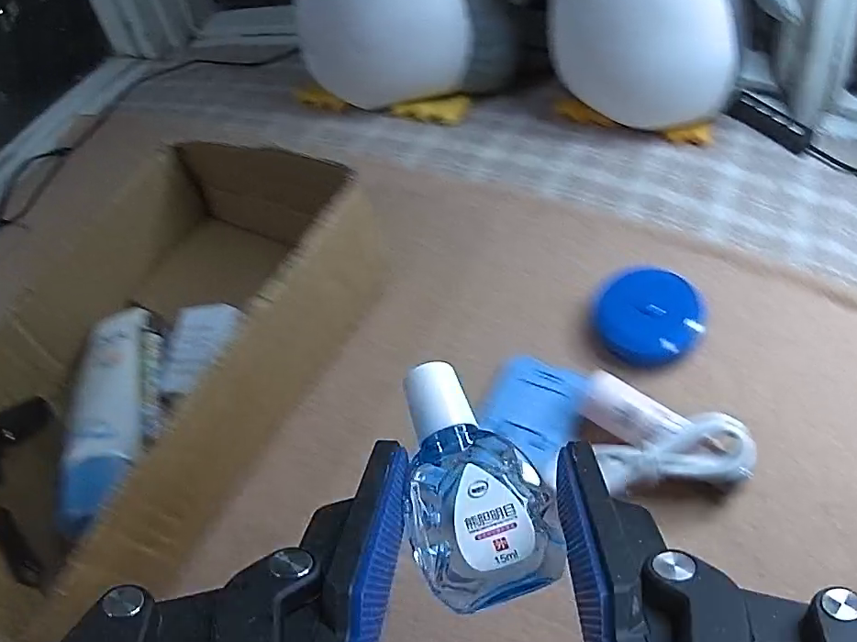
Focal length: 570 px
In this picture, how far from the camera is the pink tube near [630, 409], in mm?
207 mm.
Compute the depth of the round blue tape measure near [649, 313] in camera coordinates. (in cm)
24.2 cm.
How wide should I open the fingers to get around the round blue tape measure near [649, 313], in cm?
5.2 cm.
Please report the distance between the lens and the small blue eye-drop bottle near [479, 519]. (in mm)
106 mm.
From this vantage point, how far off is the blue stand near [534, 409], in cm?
22.9 cm.
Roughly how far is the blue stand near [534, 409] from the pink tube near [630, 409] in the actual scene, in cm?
4.1 cm.
